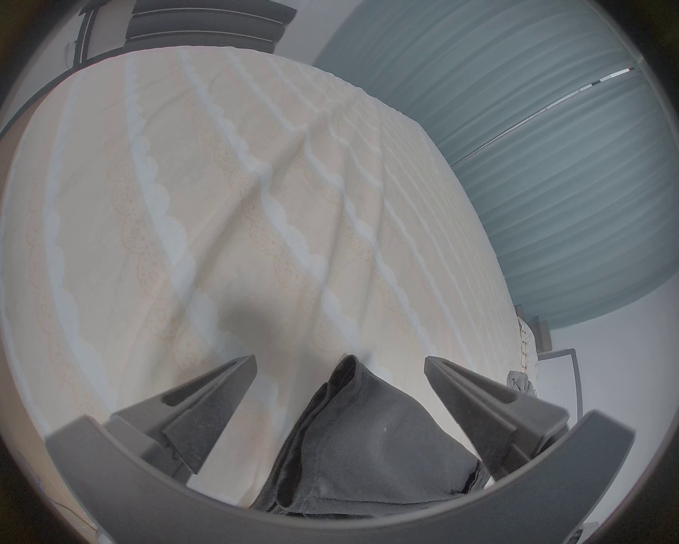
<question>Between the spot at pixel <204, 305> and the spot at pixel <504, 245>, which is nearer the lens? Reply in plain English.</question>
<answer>It's the spot at pixel <204, 305>.</answer>
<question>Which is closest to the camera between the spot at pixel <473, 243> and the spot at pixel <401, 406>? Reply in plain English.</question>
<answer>The spot at pixel <401, 406> is in front.</answer>
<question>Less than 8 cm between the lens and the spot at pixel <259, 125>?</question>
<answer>No.</answer>
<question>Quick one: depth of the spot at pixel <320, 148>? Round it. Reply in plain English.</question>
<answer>The camera is 19 cm from the spot at pixel <320, 148>.</answer>
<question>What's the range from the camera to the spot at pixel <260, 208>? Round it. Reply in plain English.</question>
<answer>12 cm or so.</answer>
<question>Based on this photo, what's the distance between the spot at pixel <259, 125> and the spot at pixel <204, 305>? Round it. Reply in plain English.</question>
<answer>Roughly 18 cm.</answer>
